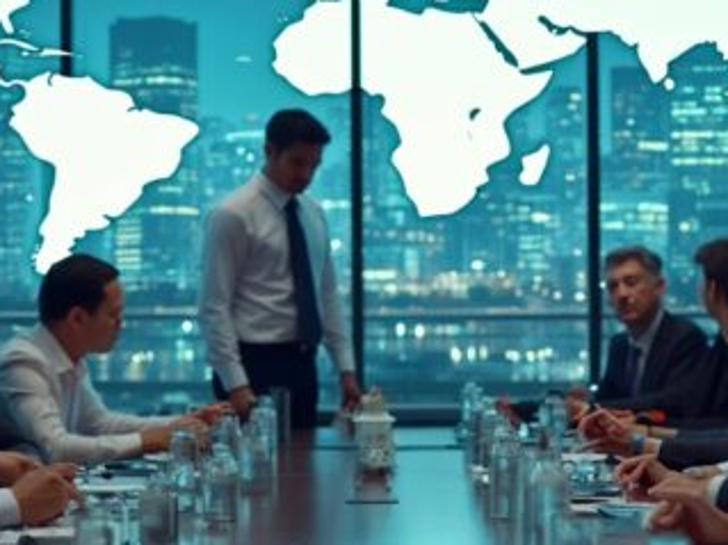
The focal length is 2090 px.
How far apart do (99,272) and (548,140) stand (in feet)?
10.7

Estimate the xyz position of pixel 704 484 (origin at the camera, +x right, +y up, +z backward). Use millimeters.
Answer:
(612, -382, -3766)

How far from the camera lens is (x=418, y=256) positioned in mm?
8237

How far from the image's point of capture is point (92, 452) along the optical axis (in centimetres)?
504

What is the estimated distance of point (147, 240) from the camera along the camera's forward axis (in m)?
8.21

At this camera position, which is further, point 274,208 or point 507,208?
point 507,208

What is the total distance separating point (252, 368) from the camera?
6.84 m

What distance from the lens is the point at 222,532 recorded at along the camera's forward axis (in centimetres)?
357

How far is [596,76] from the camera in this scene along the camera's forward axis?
8.13 meters

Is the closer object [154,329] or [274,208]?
[274,208]

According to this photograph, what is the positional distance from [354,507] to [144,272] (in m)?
4.29

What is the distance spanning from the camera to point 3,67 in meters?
8.12

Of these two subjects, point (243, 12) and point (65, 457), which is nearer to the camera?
point (65, 457)

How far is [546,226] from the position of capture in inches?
324

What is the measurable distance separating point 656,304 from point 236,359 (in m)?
1.39

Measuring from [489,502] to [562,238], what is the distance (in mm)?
4239

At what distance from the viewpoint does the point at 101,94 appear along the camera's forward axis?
813 centimetres

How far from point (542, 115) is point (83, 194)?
182 centimetres

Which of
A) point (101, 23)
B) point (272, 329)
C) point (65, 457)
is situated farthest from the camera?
point (101, 23)

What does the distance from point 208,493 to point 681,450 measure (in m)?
1.50

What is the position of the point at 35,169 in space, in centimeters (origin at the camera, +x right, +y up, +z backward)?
(-128, 40, -815)

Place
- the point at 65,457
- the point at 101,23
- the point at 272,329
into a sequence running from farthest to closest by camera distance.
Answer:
the point at 101,23, the point at 272,329, the point at 65,457

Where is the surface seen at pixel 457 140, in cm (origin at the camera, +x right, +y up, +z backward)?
(37, 52, -820)
